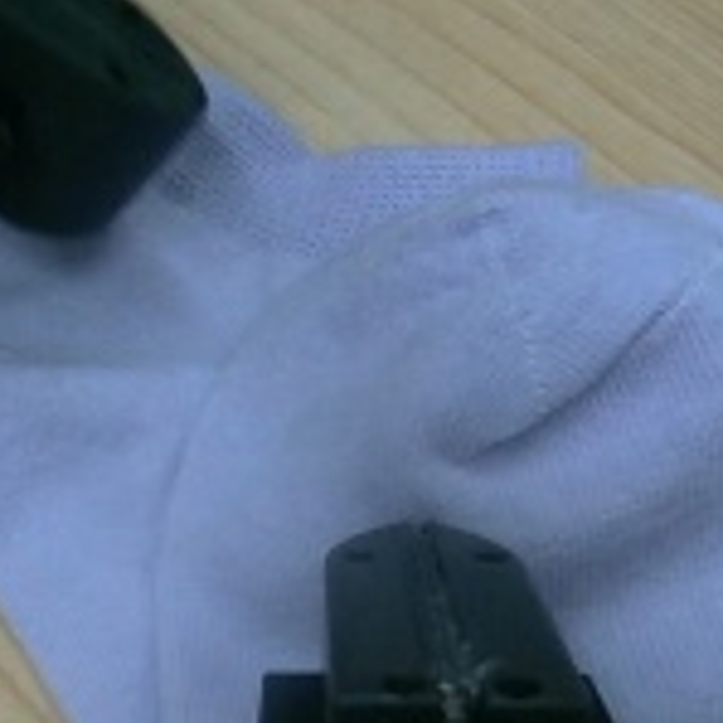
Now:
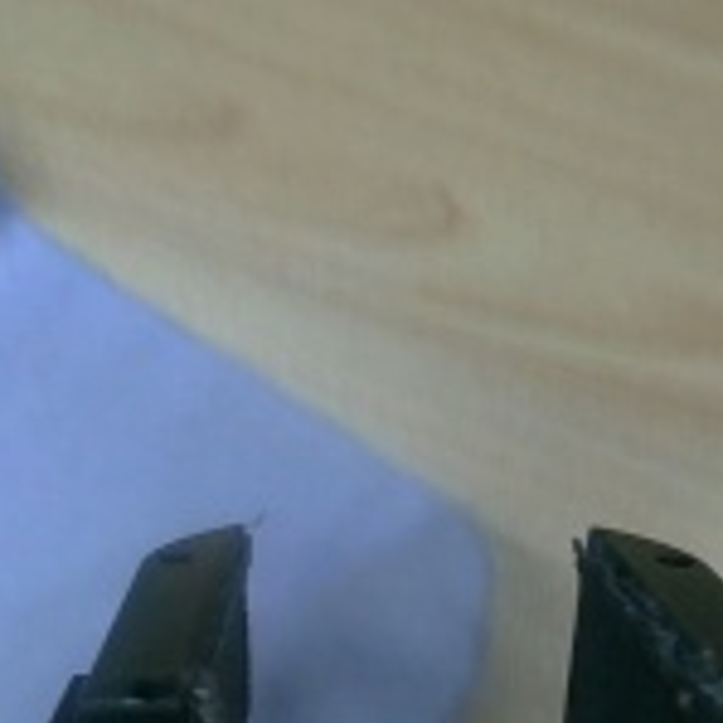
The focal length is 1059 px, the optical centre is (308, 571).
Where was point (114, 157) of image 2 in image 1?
out of view
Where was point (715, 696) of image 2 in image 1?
on the gripper
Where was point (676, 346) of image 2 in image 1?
out of view
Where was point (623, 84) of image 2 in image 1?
out of view
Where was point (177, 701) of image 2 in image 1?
on the gripper
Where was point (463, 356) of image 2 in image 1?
out of view
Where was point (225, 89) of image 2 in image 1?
out of view
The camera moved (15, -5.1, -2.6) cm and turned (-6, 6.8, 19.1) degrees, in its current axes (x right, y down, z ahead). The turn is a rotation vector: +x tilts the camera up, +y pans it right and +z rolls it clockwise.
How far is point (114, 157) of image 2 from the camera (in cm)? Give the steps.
Match in image 1: out of view, so can't triangulate
Depth by eye ≈ 17.9 cm
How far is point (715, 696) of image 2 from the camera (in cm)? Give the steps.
Match in image 1: it moves with the camera, so can't triangulate
Depth by eye ≈ 7.4 cm
